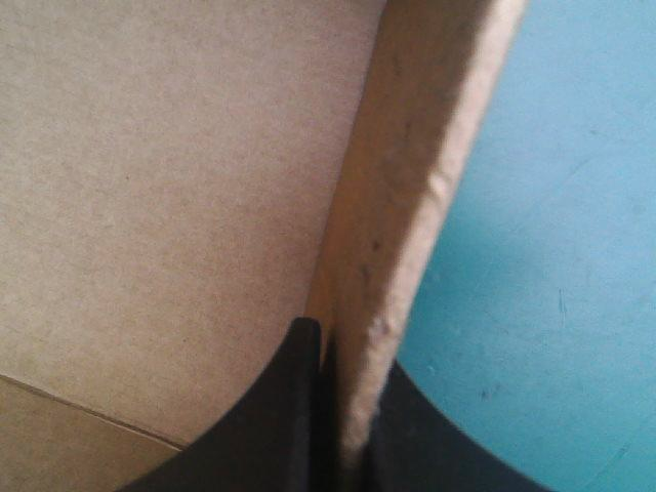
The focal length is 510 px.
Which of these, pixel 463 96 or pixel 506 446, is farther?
pixel 506 446

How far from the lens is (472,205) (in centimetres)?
16.5

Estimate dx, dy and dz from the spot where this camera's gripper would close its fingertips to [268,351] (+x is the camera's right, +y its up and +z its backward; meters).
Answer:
(-0.023, -0.015, -0.062)

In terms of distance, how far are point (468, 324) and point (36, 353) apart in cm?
16.6

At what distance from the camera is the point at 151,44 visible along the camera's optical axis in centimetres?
17.1

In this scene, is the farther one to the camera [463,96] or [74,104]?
[74,104]

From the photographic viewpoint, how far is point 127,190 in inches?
7.15

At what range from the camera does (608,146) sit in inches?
6.11

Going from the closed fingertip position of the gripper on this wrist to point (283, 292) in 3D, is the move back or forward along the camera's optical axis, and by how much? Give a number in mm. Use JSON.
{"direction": "forward", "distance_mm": 57}

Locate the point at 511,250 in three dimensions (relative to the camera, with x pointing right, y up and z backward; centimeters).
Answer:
(6.0, -0.9, -16.5)

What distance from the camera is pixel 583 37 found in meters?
0.15

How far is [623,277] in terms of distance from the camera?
6.34 inches

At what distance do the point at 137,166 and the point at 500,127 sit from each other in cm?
12.3

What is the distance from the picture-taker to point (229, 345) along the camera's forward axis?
0.612ft

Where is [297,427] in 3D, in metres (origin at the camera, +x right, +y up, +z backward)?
(-0.004, -0.030, -0.075)

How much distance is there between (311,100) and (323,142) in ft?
0.05

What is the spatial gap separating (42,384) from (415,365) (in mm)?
150

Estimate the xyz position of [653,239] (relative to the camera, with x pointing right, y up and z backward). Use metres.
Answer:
(0.101, -0.005, -0.158)

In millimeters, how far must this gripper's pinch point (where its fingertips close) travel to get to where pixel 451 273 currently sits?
64

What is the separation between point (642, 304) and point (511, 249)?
0.141 ft

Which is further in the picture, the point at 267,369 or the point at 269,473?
the point at 267,369

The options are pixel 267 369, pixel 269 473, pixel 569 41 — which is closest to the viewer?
pixel 269 473

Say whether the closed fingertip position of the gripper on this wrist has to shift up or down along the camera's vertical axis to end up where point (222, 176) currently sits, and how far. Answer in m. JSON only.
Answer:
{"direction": "up", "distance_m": 0.048}

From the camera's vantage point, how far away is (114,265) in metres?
0.19

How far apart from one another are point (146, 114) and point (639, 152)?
159 millimetres

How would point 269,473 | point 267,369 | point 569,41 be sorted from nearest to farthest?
point 269,473, point 267,369, point 569,41

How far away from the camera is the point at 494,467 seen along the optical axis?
0.07 m
